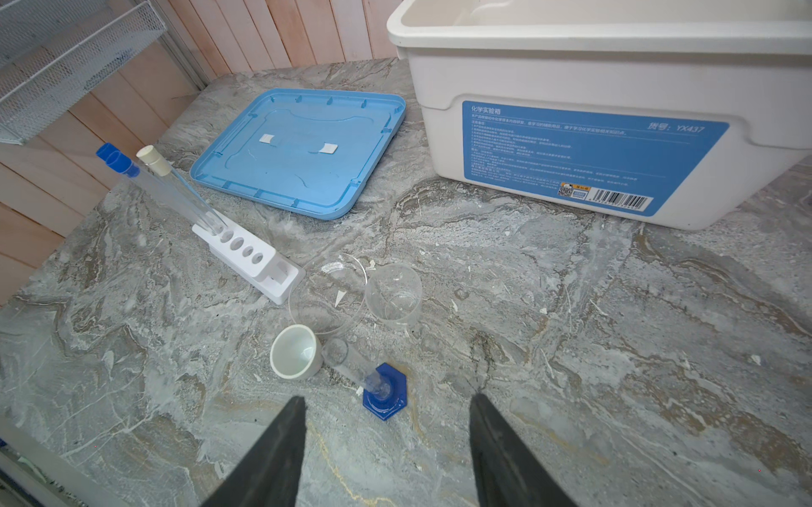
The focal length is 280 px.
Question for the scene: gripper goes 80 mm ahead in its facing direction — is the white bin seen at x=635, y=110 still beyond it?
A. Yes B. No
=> A
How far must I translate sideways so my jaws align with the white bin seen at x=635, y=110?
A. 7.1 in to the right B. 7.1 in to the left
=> A
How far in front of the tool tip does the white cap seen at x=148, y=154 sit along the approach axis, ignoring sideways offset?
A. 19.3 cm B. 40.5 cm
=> A
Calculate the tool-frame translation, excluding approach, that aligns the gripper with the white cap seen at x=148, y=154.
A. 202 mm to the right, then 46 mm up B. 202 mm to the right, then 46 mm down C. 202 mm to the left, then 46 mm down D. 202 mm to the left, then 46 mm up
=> D
